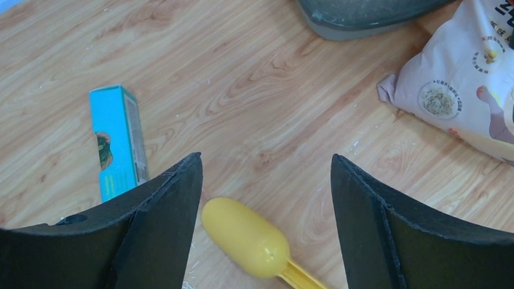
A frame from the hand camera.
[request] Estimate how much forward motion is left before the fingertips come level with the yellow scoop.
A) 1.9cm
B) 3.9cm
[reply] B
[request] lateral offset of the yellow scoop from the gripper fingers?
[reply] 1.9cm to the left
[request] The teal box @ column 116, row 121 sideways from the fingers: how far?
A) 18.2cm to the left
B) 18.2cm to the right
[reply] A
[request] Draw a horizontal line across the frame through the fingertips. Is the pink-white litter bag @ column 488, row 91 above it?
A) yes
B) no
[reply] A
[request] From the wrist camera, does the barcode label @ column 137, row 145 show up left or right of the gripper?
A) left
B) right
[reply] A
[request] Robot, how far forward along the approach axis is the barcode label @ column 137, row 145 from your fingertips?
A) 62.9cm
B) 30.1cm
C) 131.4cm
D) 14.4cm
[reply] D
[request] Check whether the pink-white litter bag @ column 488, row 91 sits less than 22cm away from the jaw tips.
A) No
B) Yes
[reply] A
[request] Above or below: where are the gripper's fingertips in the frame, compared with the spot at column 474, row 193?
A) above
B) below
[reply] A
